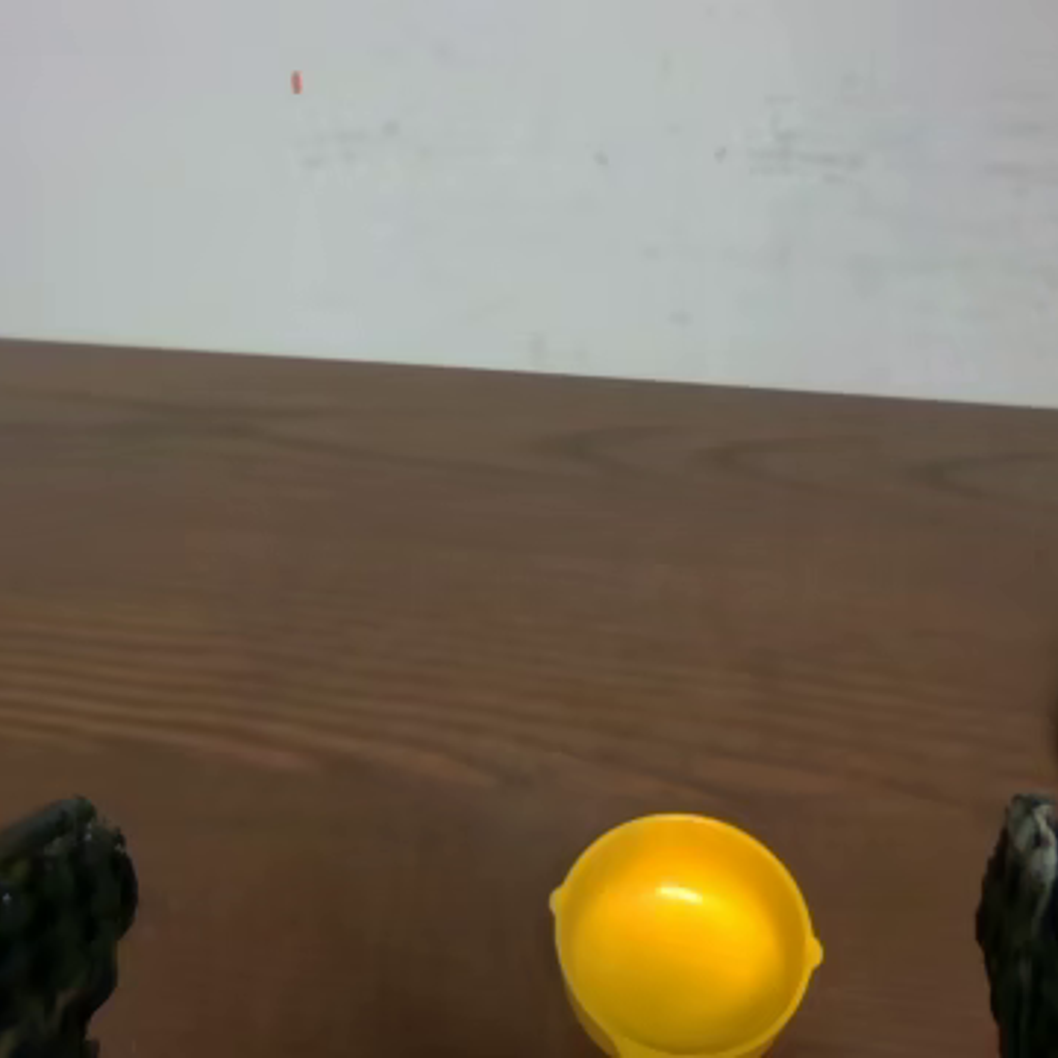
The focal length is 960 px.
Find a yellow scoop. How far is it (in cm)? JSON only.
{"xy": [689, 950], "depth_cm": 26.1}
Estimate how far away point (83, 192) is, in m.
0.577
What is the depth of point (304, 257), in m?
0.588
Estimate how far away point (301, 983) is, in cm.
25.4
